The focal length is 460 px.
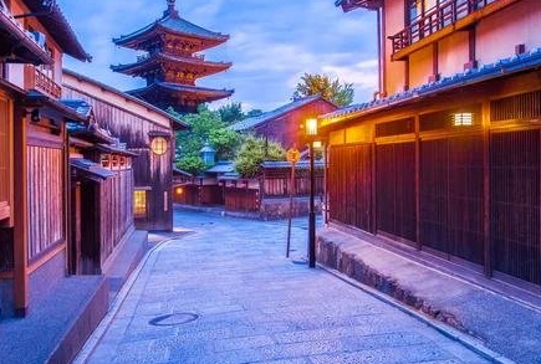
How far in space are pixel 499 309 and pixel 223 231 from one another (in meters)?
22.3

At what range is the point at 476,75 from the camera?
7478mm

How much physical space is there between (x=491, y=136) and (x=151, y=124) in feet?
75.3

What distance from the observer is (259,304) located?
9708mm

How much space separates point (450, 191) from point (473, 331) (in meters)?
3.48

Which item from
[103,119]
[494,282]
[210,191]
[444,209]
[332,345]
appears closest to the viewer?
[332,345]

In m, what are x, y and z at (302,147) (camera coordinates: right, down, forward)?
(3.03, -3.29, 42.88)

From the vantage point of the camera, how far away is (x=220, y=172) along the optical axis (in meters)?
40.1

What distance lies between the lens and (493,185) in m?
8.37

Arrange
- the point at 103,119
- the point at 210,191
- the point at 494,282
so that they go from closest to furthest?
the point at 494,282
the point at 103,119
the point at 210,191

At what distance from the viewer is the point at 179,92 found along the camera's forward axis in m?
42.9

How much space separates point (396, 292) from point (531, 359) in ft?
12.7

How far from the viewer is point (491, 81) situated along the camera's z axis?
8.13 metres

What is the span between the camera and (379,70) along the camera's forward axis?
1604cm

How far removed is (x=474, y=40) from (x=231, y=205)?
98.7 ft

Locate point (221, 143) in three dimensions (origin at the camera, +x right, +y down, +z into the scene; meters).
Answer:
(-4.52, -3.61, 42.51)

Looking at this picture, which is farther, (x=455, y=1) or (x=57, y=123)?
(x=455, y=1)

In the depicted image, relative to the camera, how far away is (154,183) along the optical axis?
28.6 meters

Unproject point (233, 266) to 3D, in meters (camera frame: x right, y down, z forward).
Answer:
(-1.23, 2.77, 15.17)

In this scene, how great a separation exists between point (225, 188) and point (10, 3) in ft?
96.3

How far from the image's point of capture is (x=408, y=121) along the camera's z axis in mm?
11415

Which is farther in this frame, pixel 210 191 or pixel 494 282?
pixel 210 191
